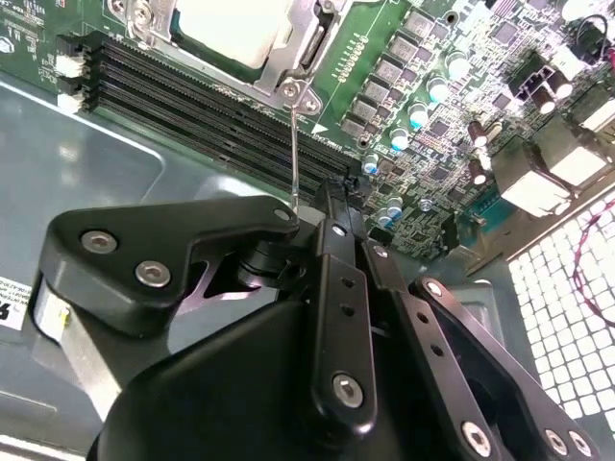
1. Let me know the depth of the thin metal locking lever near (294,155).
(a) 0.347 meters
(b) 0.609 meters
(c) 0.198 meters
(d) 0.113 meters
(c)
2. How far from the camera would you say the cpu cover near (294,48) is?
(a) 0.159 meters
(b) 0.443 meters
(c) 0.265 meters
(a)
3. distance camera the spot at (321,22)
(a) 0.153 meters
(b) 0.300 meters
(a)
